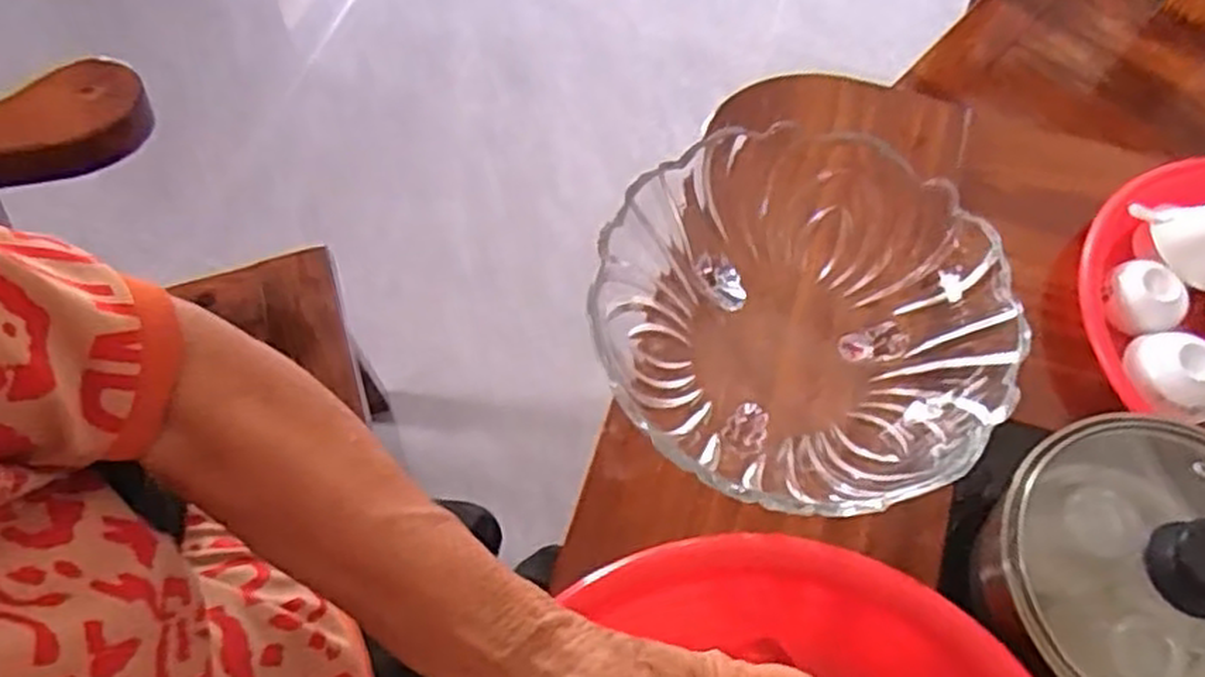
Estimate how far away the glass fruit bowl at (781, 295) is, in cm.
50.9
